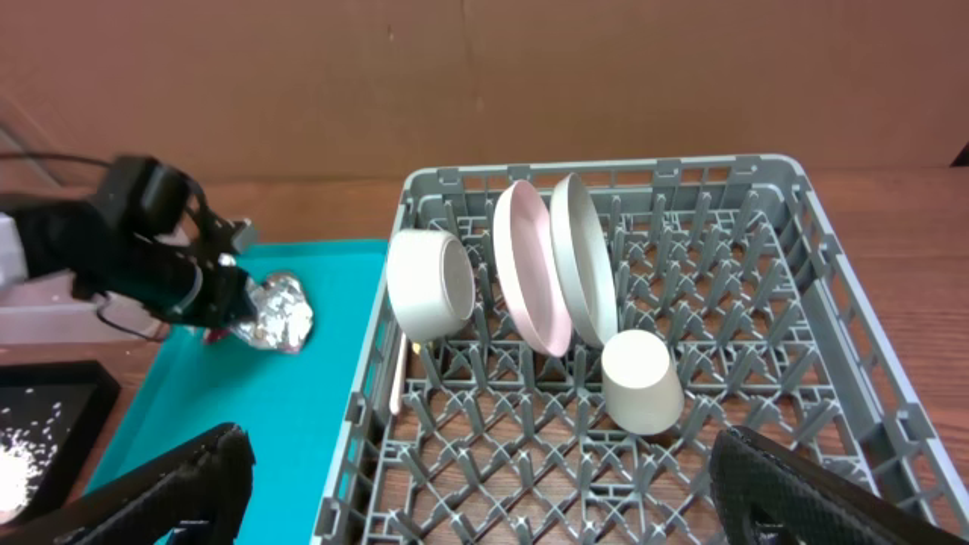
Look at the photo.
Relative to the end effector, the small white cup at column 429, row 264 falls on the left.
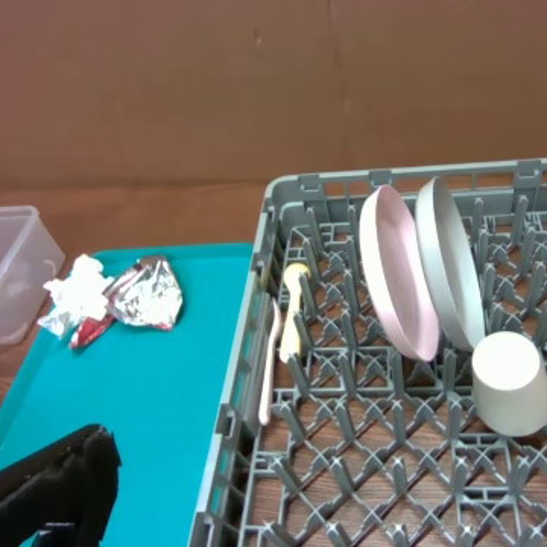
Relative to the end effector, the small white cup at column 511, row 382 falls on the right.
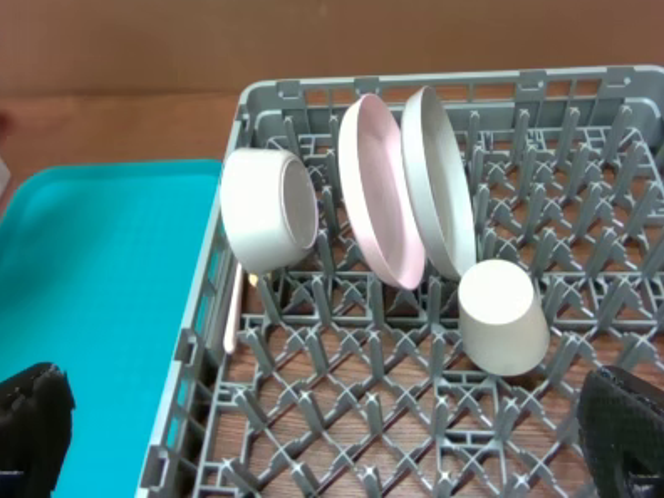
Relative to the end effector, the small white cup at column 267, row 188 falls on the left.
